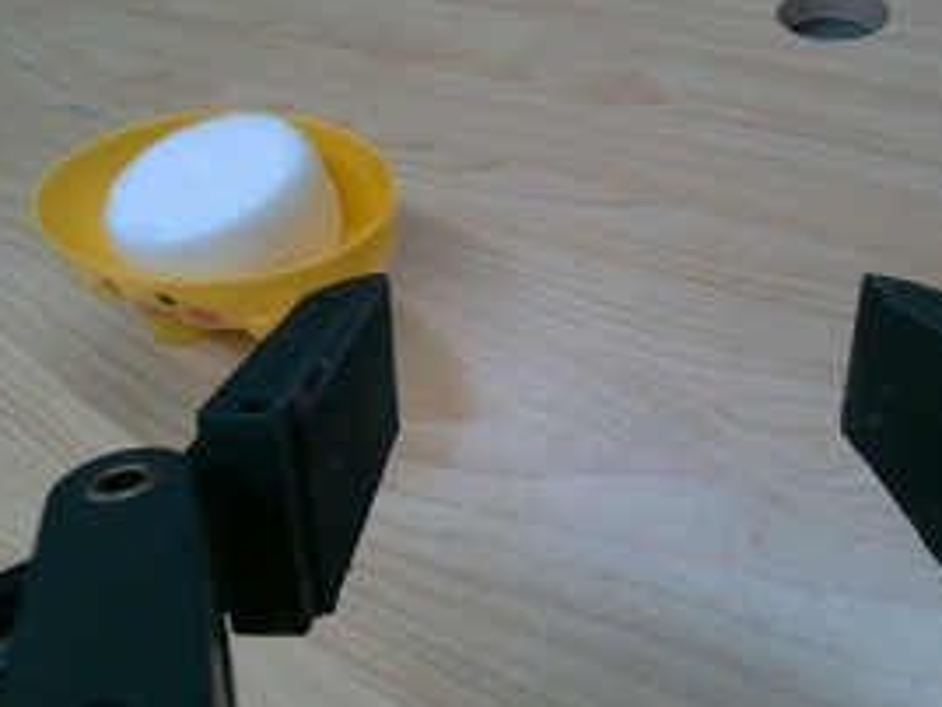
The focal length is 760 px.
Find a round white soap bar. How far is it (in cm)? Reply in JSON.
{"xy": [222, 204], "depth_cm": 21.1}
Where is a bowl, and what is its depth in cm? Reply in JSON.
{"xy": [190, 309], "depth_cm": 21.2}
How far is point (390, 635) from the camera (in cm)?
19.0
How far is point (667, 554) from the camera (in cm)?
19.4
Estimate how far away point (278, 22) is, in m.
0.417
